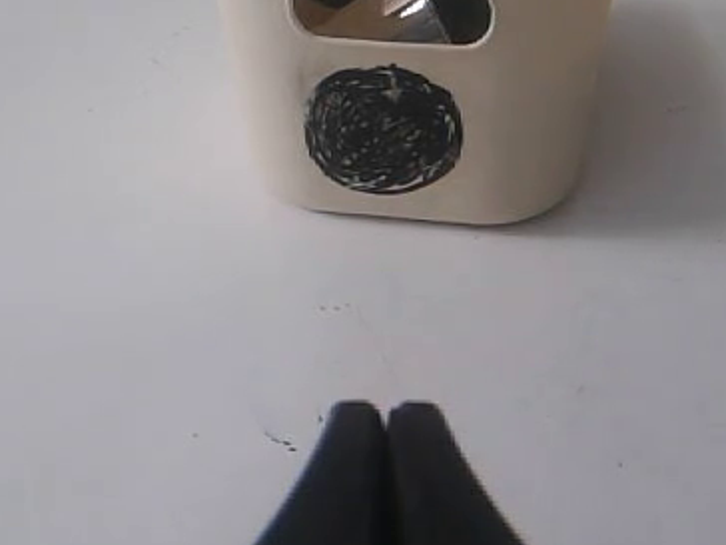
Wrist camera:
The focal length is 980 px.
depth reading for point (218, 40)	605 mm
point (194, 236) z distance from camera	439 mm
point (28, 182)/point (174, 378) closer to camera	Point (174, 378)
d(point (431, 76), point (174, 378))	151 mm
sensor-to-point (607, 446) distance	336 mm
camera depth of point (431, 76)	381 mm
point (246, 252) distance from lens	429 mm
